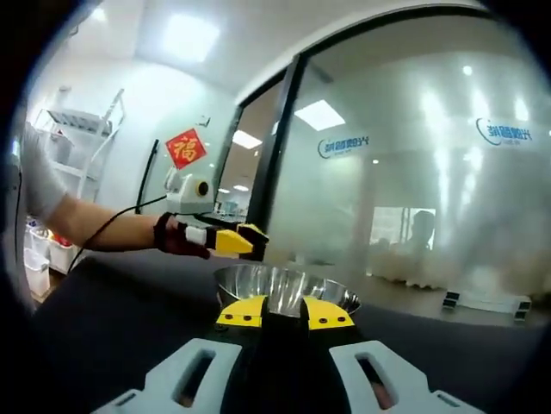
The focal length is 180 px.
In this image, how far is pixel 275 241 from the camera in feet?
2.914

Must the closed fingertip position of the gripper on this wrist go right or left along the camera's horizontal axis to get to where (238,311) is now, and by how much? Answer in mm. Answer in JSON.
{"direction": "left", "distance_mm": 35}

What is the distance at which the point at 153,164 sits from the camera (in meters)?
1.398

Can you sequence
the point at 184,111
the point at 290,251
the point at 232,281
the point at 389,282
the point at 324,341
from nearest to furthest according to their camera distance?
the point at 324,341
the point at 232,281
the point at 389,282
the point at 290,251
the point at 184,111

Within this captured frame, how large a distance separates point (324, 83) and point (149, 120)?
1732mm

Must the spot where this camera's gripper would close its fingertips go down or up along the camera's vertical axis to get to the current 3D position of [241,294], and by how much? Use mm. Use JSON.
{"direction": "down", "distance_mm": 71}

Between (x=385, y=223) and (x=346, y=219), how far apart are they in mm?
147

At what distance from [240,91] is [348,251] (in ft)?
6.833

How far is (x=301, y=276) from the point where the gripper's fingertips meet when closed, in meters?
0.179

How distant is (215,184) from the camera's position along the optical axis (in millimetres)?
1723

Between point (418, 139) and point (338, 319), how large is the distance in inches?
24.69

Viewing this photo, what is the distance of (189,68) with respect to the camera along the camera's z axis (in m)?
1.357

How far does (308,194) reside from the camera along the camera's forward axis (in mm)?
774

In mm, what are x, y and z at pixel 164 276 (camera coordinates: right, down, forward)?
(-273, 147, 331)

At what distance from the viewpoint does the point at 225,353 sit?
0.051m

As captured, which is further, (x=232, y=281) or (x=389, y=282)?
(x=389, y=282)

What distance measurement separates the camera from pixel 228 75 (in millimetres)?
1522

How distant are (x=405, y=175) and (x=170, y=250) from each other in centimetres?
64.5

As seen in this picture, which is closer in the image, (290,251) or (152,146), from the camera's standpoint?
(290,251)

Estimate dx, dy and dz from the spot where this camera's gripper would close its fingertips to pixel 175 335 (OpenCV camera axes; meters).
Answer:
(-0.148, 0.100, 0.032)

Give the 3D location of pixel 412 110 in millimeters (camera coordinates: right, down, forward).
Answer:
(464, -363, 456)

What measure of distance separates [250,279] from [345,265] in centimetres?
41.6

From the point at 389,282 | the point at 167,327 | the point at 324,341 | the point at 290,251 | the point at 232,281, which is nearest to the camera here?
the point at 324,341

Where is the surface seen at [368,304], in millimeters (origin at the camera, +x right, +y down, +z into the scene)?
(250, 270, 443)

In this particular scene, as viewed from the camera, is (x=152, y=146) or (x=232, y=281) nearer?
(x=232, y=281)

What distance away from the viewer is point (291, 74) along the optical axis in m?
1.042

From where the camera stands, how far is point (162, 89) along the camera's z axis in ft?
4.411
